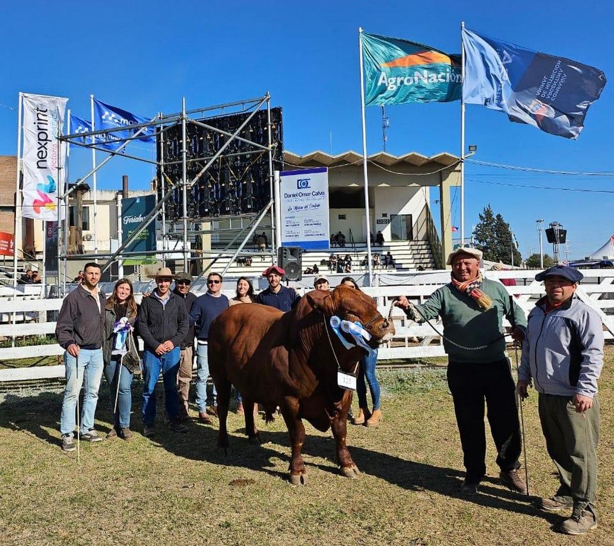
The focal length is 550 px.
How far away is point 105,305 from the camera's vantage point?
645 centimetres

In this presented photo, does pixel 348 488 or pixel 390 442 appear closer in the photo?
pixel 348 488

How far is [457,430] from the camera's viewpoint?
6.27 metres

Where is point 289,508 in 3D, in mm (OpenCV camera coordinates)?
(-132, 1818, 4266)

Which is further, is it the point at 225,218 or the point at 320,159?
the point at 320,159

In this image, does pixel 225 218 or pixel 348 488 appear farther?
pixel 225 218

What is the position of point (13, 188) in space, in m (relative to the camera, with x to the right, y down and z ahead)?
(-19.83, -5.70, 37.41)

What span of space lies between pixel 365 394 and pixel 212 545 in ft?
11.4

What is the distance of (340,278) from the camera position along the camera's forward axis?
53.7 feet

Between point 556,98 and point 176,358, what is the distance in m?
13.0

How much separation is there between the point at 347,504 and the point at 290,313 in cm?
176

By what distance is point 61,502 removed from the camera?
4496mm

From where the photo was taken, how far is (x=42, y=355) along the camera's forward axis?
28.0ft

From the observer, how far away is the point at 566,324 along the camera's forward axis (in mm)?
3807

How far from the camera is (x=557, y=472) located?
4.51 meters

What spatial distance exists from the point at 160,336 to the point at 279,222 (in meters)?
8.18

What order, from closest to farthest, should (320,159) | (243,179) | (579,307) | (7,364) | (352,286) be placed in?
(579,307)
(352,286)
(7,364)
(243,179)
(320,159)

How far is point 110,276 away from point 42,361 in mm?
17556

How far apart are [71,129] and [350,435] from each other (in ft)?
62.9

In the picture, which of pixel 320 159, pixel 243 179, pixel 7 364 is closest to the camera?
pixel 7 364

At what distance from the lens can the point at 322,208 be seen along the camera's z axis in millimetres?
14102

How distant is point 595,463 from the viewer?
3.81 metres

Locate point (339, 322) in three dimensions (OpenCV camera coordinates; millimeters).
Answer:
(266, 402, 4527)
